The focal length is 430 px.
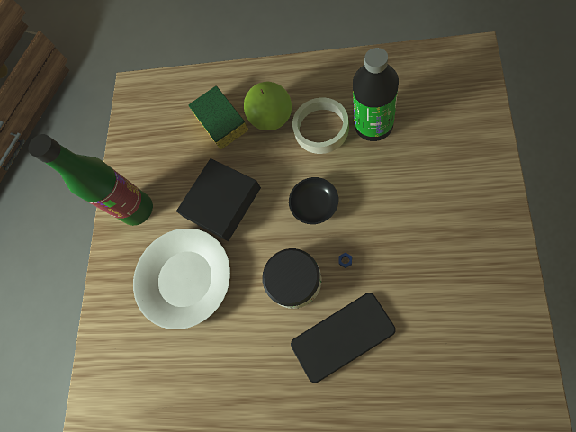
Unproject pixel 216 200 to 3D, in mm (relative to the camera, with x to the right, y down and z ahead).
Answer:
(-113, -25, 682)

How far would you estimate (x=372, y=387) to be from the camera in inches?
23.11

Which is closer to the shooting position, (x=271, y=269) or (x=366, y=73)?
(x=366, y=73)

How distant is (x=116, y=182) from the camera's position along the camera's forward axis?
0.628m

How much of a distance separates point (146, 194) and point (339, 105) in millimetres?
356

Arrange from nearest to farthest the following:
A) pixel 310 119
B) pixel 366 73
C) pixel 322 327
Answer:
pixel 366 73 < pixel 322 327 < pixel 310 119

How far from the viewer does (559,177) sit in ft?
4.287

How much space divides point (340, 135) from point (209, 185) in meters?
0.226

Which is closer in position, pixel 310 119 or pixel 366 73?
pixel 366 73

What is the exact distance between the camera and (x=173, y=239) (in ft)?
2.273

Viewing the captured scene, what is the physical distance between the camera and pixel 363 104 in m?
0.614

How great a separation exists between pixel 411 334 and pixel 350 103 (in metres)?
0.388

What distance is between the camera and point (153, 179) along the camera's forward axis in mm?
751

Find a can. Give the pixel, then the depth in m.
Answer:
[292, 278], 0.619 m

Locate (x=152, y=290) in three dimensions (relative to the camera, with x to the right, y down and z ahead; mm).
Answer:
(-212, 116, 678)

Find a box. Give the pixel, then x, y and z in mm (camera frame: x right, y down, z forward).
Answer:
[219,199], at (-109, -26, 681)

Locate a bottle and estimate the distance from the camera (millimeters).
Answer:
(374, 96), 590 millimeters

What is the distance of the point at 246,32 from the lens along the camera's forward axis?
1693mm

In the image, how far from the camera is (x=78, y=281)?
1.474 metres

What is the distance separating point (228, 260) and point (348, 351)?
223 millimetres

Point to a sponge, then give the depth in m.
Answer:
(219, 117), 0.730 m
